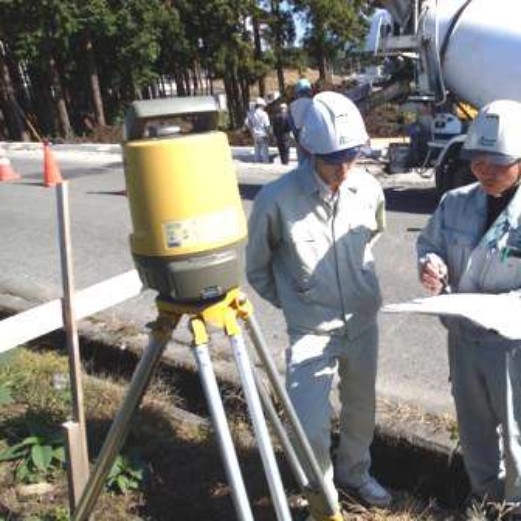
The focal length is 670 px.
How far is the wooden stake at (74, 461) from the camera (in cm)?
246.1
